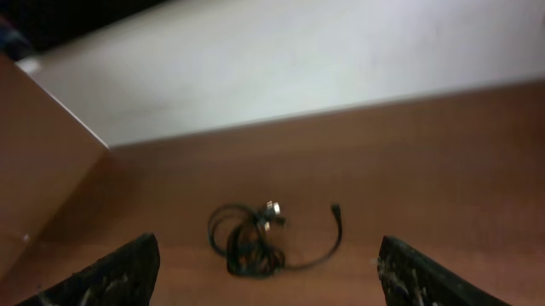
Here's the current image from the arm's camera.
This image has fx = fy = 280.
Input: When you look at this photo, can you tell me which of the two, the point at 230,46 or the point at 226,114, is positioned farther away from the camera that took it?
Output: The point at 226,114 is the farther one.
Input: When you look at this photo, can you tell me which of the two, the point at 349,252 or the point at 344,78, is positioned farther away from the camera that took it?
Output: The point at 344,78 is the farther one.
Input: When you look at this photo, can you tell me which of the two, the point at 109,181 or the point at 281,245, is positioned farther away from the camera that took it?
Output: The point at 109,181 is the farther one.
Input: Distance from the point at 281,245 to the point at 230,46?
Output: 0.507 metres
Input: Give me the depth of the point at 500,133.
Output: It's roughly 0.565 metres from the lens.
